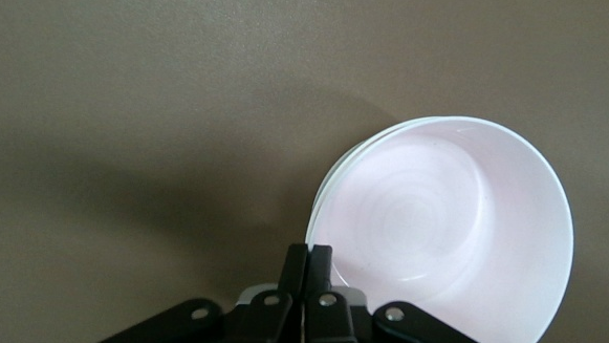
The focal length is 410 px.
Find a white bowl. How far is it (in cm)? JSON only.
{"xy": [443, 215], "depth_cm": 20.5}
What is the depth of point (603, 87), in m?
0.251
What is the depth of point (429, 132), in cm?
19.3
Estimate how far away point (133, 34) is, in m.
0.185
